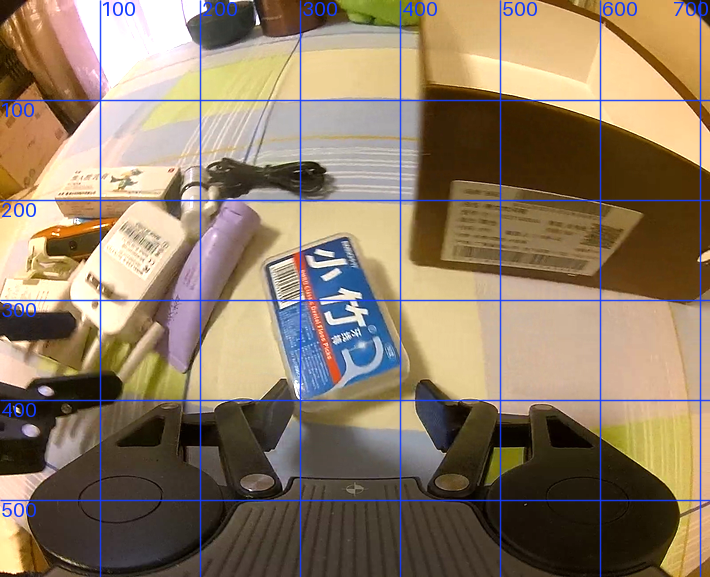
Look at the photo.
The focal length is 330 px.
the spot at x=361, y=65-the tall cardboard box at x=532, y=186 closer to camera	The tall cardboard box at x=532, y=186.
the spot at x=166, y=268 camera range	18.3 cm.
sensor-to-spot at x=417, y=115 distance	26.4 cm.
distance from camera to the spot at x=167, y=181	21.5 cm.
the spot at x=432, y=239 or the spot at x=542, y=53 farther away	The spot at x=542, y=53.
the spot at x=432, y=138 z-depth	11.1 cm.
